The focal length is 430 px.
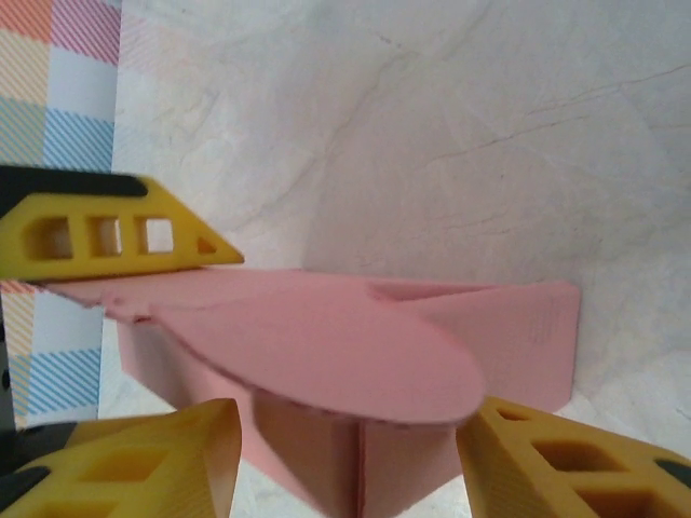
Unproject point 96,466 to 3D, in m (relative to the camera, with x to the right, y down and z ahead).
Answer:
(-0.038, 0.033, 0.066)

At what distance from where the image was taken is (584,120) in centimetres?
14.5

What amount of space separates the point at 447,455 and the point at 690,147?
115 mm

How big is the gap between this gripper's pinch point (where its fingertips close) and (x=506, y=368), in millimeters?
48

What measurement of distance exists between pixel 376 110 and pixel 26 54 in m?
0.596

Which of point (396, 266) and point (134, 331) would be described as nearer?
point (134, 331)

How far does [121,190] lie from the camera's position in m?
0.111

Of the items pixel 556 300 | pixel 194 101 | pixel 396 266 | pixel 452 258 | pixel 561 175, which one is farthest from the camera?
pixel 194 101

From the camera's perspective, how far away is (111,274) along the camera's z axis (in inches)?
4.37

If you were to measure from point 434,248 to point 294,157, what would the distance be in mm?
124

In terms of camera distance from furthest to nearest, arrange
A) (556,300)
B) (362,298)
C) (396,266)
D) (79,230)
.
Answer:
(396,266) → (556,300) → (79,230) → (362,298)

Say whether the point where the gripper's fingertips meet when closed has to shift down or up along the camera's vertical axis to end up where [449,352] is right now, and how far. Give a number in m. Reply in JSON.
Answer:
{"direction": "up", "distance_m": 0.022}

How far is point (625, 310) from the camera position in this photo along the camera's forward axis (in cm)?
13.3

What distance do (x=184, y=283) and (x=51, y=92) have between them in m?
0.648

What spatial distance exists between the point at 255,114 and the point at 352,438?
27.8 centimetres

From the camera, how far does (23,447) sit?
135 mm

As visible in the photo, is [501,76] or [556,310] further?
[501,76]

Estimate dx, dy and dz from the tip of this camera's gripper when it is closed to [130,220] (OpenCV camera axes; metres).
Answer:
(-0.057, -0.046, 0.019)

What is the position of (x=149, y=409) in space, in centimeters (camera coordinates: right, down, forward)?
(-20.2, 15.8, 44.6)

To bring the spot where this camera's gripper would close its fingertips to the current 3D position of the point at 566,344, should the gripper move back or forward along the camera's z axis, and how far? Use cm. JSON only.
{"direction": "forward", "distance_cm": 4.4}

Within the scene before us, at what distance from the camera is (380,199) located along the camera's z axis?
214mm

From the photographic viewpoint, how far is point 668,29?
0.422 feet

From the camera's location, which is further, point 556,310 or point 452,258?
point 452,258

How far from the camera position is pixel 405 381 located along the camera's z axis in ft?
0.162

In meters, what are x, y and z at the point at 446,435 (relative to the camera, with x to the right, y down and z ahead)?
(0.022, 0.036, 0.088)

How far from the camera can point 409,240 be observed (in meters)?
0.199

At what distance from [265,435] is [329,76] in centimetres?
21.2
